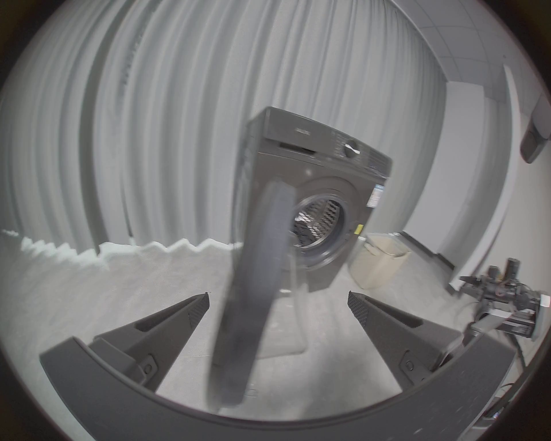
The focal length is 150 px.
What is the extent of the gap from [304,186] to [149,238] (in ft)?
3.530

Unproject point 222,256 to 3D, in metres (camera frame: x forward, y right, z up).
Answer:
(1.001, -0.361, -0.254)

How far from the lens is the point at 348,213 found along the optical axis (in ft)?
1.984

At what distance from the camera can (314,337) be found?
61.2 centimetres

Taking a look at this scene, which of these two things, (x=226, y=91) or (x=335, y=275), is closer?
(x=226, y=91)

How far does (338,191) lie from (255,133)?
0.360 meters

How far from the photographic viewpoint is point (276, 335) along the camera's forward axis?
60.1 centimetres

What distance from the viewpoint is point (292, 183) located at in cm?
45.6

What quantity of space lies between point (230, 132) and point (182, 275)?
0.866 meters

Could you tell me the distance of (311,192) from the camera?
50.3 cm

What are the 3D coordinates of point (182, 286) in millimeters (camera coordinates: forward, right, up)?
(706, -507, -369)

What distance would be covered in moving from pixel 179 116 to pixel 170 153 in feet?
0.679

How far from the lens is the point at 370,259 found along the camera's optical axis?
0.895m

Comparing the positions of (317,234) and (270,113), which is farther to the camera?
(317,234)

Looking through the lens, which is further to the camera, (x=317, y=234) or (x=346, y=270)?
(x=346, y=270)

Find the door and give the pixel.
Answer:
(252, 287)

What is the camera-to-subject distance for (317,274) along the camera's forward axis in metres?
0.761

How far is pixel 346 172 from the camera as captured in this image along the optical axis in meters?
0.489
